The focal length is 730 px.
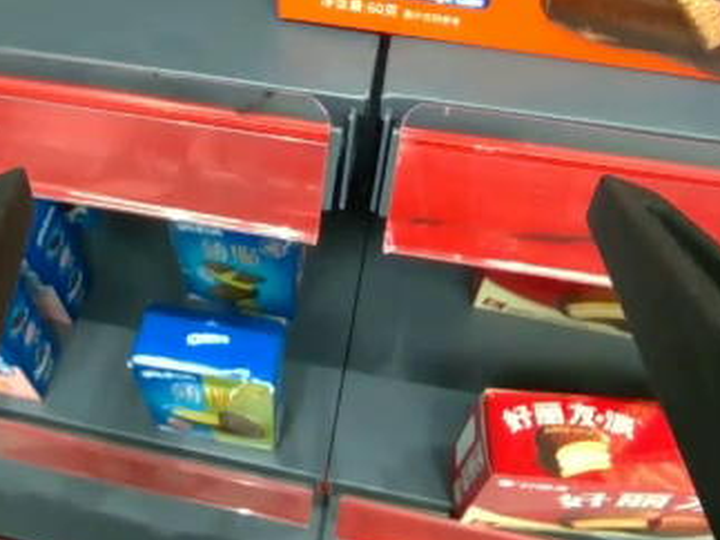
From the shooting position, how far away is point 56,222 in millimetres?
535

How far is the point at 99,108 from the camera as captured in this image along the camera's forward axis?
0.22 m

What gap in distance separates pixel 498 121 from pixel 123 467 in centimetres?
45.9

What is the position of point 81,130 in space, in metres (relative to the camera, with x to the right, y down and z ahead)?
(-0.091, -0.045, 0.225)

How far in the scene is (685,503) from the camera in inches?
19.36

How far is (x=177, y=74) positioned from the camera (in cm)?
22.3

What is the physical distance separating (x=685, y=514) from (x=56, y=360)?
463 mm

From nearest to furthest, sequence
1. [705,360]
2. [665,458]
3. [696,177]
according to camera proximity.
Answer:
[705,360] → [696,177] → [665,458]

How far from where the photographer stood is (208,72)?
22.4 centimetres

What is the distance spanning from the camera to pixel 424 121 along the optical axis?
222 millimetres

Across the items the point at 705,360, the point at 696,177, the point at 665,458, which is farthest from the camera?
the point at 665,458

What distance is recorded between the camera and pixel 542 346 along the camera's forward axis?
626 mm

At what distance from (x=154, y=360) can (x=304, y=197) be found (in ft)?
0.90

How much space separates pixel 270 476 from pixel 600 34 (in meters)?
0.43

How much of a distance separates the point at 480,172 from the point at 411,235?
0.03m

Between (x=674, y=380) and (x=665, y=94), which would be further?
(x=665, y=94)

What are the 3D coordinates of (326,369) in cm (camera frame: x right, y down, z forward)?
(-3.1, 8.0, 60.5)

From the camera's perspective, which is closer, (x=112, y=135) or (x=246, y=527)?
(x=112, y=135)

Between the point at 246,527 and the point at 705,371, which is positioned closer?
the point at 705,371

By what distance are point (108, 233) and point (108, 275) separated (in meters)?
0.04

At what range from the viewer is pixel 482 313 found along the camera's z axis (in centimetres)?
63.7

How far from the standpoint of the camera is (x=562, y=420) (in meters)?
0.49

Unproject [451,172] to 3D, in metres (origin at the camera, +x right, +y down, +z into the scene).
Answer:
(0.026, -0.029, 0.222)
